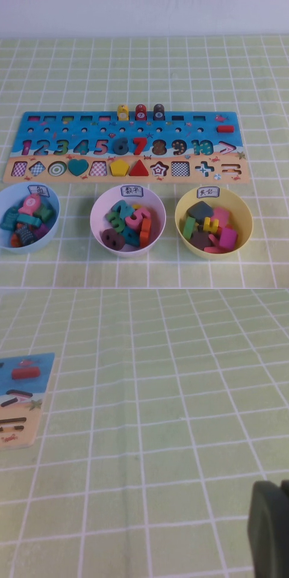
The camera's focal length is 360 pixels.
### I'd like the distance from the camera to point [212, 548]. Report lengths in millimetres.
252

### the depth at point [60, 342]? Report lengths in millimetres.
520

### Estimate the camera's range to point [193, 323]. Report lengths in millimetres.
520

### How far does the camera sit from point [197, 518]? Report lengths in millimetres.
271

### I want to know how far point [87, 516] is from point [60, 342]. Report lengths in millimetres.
317

